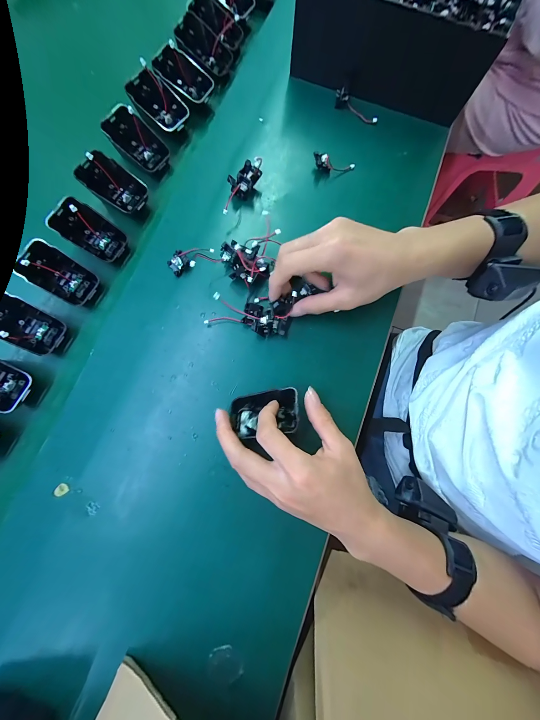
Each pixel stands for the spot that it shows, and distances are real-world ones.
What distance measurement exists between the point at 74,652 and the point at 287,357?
350 mm

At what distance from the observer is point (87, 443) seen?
254 mm

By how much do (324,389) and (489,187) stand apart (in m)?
1.382

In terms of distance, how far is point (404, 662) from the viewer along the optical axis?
0.241 m

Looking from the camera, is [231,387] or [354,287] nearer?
[354,287]

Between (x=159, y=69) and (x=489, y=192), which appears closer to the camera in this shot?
(x=159, y=69)

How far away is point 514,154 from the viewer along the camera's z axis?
2.249 feet

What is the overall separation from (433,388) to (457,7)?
0.424 meters

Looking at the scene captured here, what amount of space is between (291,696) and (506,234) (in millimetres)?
478

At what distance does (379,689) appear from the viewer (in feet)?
0.727

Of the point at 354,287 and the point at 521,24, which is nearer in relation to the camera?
the point at 354,287

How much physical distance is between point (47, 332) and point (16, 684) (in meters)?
0.319

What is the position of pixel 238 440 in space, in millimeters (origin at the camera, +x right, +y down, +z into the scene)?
(-28, 72, 224)

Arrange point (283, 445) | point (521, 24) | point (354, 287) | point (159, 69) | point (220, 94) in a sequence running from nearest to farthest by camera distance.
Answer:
1. point (283, 445)
2. point (354, 287)
3. point (159, 69)
4. point (220, 94)
5. point (521, 24)

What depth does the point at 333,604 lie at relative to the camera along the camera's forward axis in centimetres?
26.6

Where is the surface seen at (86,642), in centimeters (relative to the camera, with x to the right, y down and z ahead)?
(-17.7, 27.3, 24.4)

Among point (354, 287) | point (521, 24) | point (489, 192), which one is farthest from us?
point (489, 192)

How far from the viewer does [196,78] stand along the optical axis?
0.327m

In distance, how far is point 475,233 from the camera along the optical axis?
243 mm

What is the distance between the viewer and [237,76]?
1.203 feet

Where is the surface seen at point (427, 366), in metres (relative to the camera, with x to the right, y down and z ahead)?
(0.205, 0.008, 0.328)

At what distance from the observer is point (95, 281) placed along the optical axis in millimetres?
288

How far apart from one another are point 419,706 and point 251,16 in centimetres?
83.2
